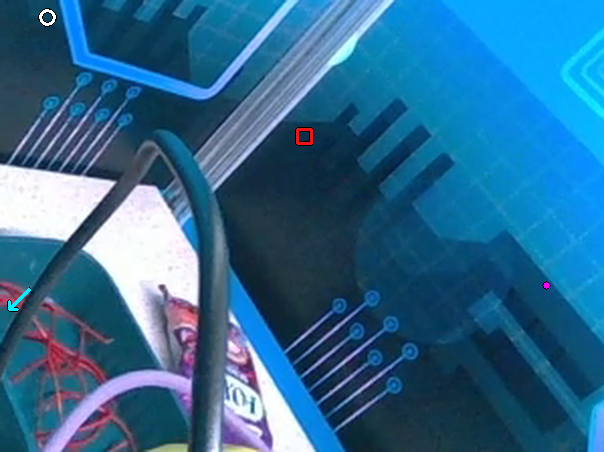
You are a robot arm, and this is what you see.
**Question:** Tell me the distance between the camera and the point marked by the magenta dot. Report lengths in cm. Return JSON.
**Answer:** {"answer_cm": 82.6}

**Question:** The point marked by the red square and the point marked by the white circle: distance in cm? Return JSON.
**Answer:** {"answer_cm": 37.7}

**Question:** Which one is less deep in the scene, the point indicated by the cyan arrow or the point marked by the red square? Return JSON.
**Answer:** {"answer": "point indicated by the cyan arrow"}

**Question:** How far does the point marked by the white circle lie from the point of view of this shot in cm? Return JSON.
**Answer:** {"answer_cm": 70.7}

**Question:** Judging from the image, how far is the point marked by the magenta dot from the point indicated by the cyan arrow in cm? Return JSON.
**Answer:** {"answer_cm": 52.2}

